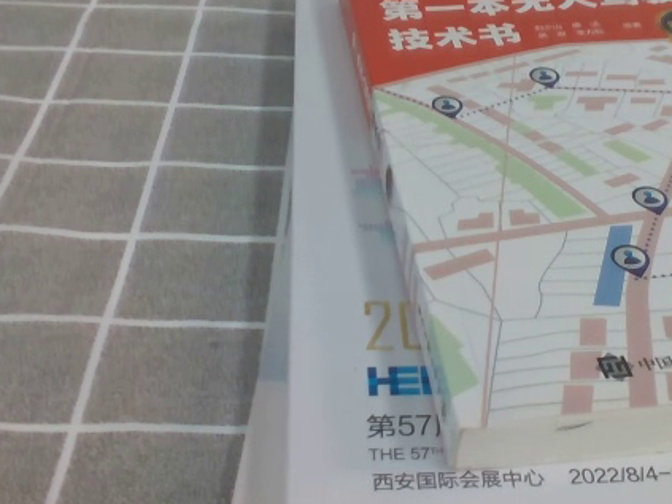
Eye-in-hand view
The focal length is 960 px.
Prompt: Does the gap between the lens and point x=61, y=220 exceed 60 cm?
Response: No.

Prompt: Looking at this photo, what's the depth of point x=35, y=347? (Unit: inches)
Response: Roughly 11.8 in.

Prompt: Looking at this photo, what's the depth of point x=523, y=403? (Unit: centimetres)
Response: Estimated at 23.5 cm.

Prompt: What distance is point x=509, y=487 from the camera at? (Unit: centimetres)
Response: Maybe 23.8 cm.

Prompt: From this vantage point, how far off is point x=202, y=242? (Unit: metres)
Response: Approximately 0.333 m.

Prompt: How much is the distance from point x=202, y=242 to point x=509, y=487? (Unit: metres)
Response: Estimated: 0.144 m.

